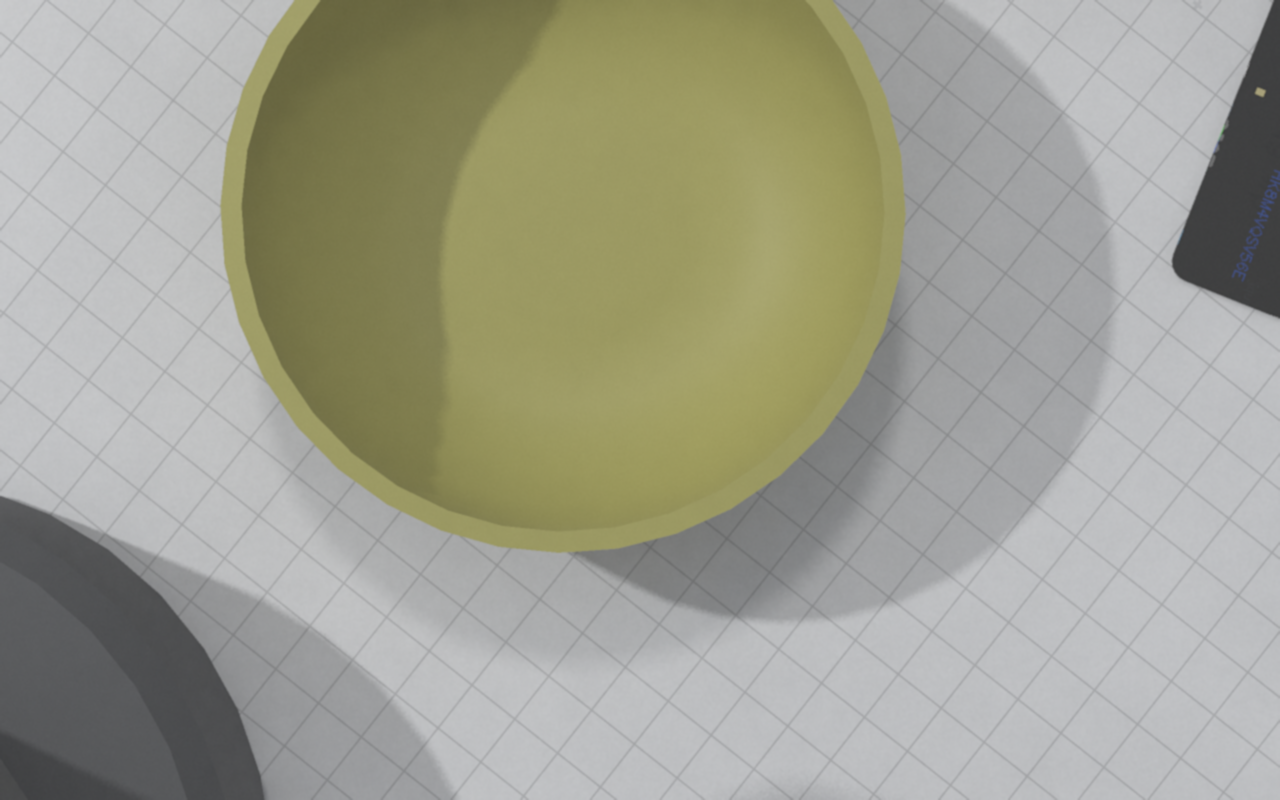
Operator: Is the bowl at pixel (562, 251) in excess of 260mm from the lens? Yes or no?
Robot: yes
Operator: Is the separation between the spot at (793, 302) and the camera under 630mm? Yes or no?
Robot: yes
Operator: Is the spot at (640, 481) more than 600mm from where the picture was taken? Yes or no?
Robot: no
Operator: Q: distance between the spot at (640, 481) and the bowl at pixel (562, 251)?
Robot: approximately 38mm
